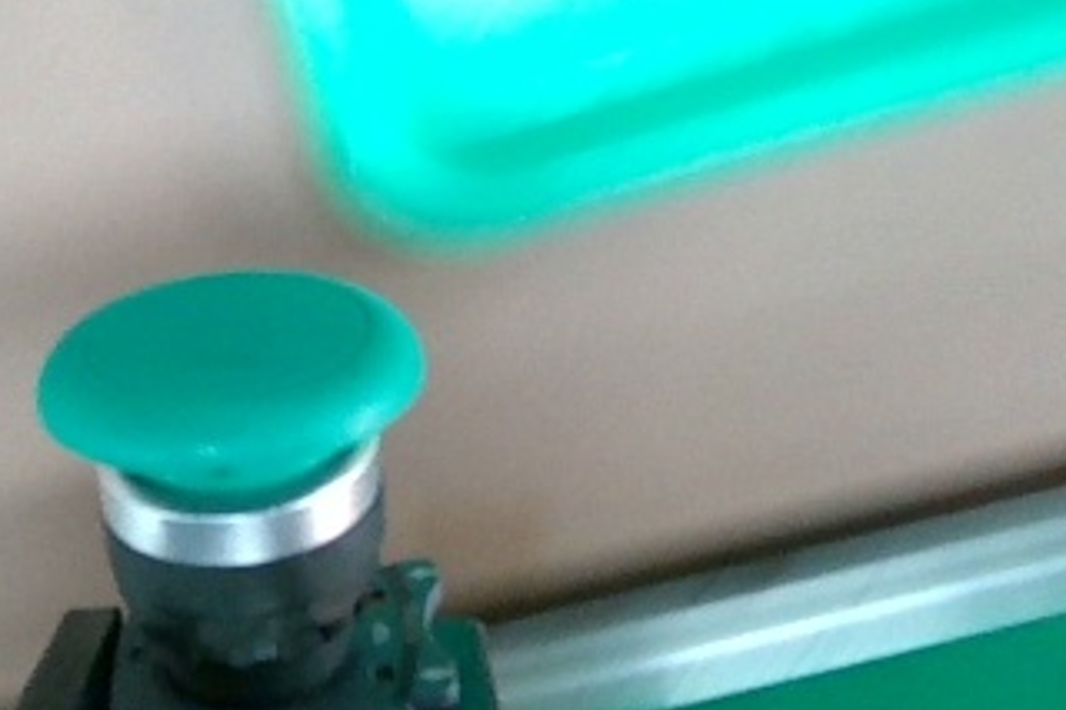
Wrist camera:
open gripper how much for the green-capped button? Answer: 38 mm.
